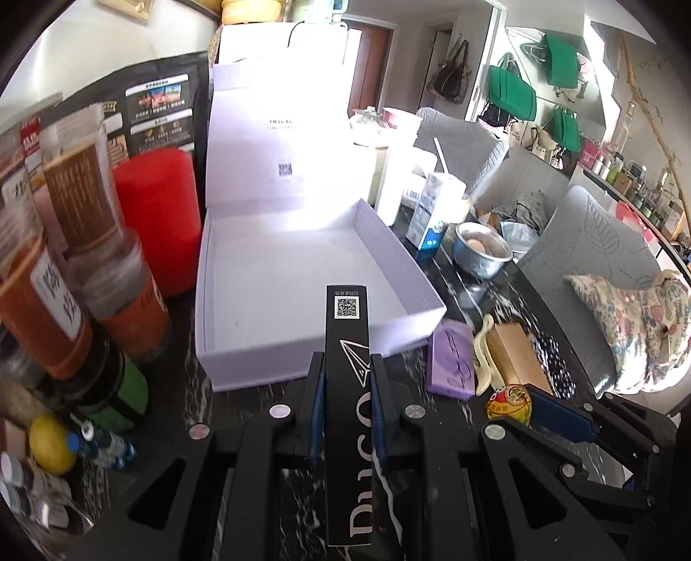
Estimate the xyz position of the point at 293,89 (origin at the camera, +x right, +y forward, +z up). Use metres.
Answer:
(-0.085, 0.344, 0.341)

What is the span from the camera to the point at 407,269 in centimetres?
29.6

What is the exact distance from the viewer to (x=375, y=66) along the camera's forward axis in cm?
270.3

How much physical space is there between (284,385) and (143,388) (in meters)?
0.134

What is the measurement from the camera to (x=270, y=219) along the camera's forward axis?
13.74 inches

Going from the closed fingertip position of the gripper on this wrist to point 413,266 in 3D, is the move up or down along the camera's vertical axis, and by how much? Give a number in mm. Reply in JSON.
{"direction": "up", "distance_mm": 63}

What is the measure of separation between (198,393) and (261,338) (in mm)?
84

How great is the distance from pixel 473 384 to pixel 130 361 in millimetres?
320

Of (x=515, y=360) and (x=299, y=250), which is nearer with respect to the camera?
(x=515, y=360)

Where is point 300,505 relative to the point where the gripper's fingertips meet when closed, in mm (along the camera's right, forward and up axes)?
(-33, 21, -127)

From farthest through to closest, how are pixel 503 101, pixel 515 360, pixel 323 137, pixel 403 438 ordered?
pixel 503 101 > pixel 323 137 > pixel 515 360 > pixel 403 438

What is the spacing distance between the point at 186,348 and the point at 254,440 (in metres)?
0.209

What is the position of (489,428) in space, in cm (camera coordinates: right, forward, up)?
(4.5, 6.6, -4.2)

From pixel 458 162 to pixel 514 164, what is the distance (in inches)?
69.20

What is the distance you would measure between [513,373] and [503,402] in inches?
6.06

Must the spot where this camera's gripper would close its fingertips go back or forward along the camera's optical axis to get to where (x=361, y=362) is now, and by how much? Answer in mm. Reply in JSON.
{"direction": "back", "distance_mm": 24}

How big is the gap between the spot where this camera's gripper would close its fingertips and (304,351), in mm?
82

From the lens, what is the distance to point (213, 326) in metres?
0.247

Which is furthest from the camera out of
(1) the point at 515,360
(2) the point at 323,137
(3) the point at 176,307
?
(2) the point at 323,137

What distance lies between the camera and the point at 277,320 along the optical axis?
26.9cm

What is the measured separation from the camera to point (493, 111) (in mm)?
1370

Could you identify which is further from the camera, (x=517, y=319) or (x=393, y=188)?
(x=393, y=188)

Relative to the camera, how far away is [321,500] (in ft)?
0.514

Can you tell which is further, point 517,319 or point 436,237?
point 436,237

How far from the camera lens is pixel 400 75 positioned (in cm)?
244.8

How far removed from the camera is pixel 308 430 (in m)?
0.074

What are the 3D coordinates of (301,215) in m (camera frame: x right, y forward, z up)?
(-0.061, 0.363, 0.109)
